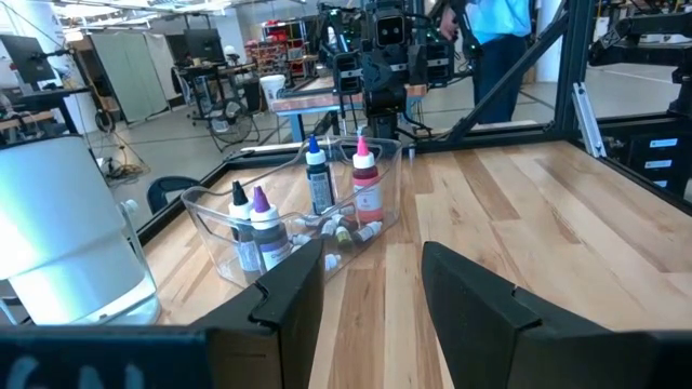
what is distance of point (x=194, y=44) to the camera
roughly 361.2 cm
what is distance of point (x=203, y=215) to the camera
roughly 36.6 cm
what is distance of point (x=361, y=366) to the camera
roughly 28.3 cm
